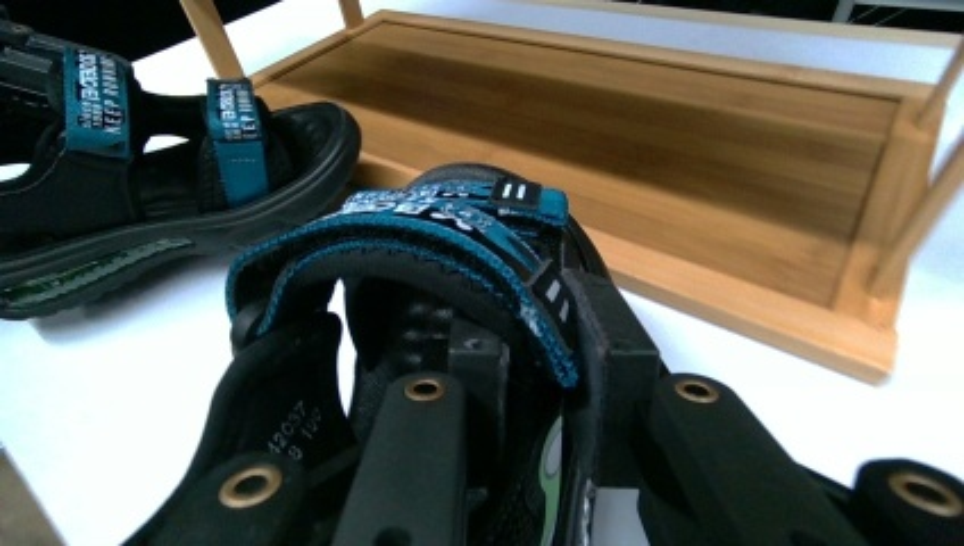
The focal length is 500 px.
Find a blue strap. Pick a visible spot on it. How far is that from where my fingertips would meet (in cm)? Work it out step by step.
Where the fingertips would meet: at (520, 301), depth ≈ 11.2 cm
Blue strap: at (235, 133), depth ≈ 21.6 cm
Forward = object depth - fingertip depth = 21.6 - 11.2 = 10.4 cm
Right of the fingertips ≈ -11.7 cm
Down from the fingertips ≈ -6.8 cm
Straight-line distance = √(forward² + right² + down²) = √(10.4² + (-11.7)² + (-6.8)²) = 17.1 cm
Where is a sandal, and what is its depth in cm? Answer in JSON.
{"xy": [112, 210], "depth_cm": 21.1}
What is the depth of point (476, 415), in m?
0.07
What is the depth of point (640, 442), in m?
0.07
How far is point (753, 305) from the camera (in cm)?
19.1
